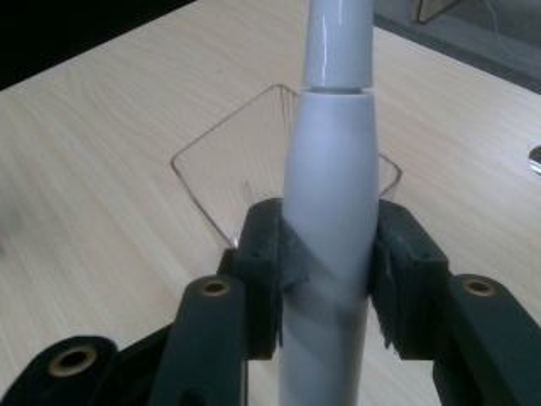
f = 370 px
I'm trying to figure out if the spot at x=276, y=73 or the container at x=203, y=170 is closer to the camera. Which?
=> container at x=203, y=170
Work out how far the white handle at x=332, y=153 is from the camera's viewpoint. Use meters. Leave out the unit.
=> 0.080
Distance of the spot at x=26, y=330 from the lens (meters)? Leave out the unit.
=> 0.288
i need the depth for the spot at x=467, y=264
Use meters. Leave out the unit.
=> 0.270
From where this photo was taken, how far away is the spot at x=408, y=36 (meters)? Leave out the unit.
=> 1.292
Estimate the camera's range to the spot at x=391, y=281. Use meters. Leave out the unit.
=> 0.079
Along the viewing direction, how far away is the spot at x=430, y=286 (meters)? Leave out the unit.
=> 0.072
